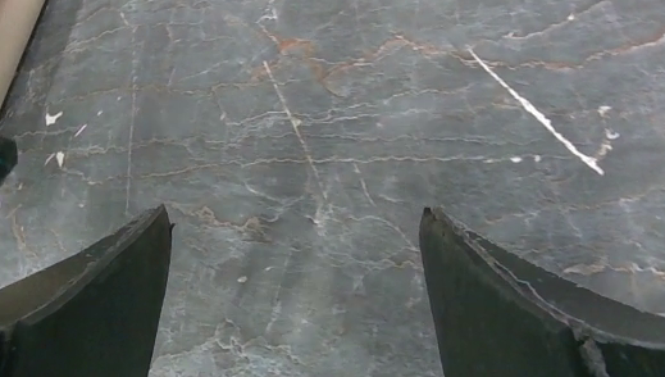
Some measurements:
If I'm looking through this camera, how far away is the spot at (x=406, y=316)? about 7.9 inches
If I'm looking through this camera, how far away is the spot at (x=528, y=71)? about 8.3 inches
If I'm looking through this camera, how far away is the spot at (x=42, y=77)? about 11.4 inches
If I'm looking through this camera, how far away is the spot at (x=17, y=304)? about 3.2 inches
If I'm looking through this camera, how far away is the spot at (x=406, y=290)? about 8.0 inches
